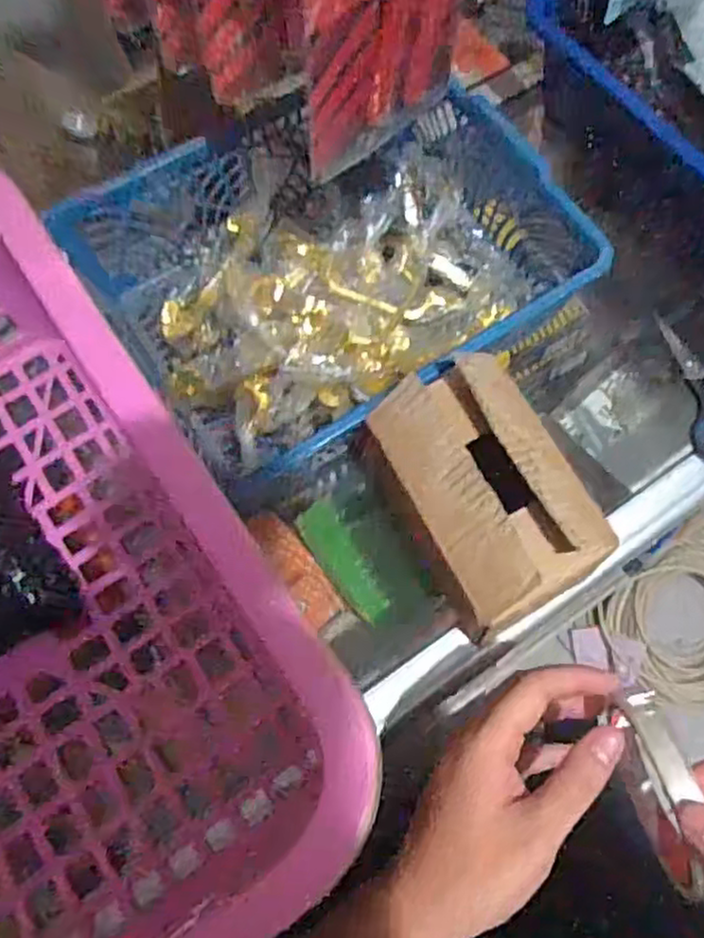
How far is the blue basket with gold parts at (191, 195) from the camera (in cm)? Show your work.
Edge pixels: (137, 363), (516, 127)
Real span ≈ 29.8 cm
Span in pixels = √((516 - 137)² + (363 - 127)²) = 446 px
Focal length ≈ 710 px
Distance from the camera = focal length × real span / span in pixels = 710 × 29.8 / 446 = 47.4 cm
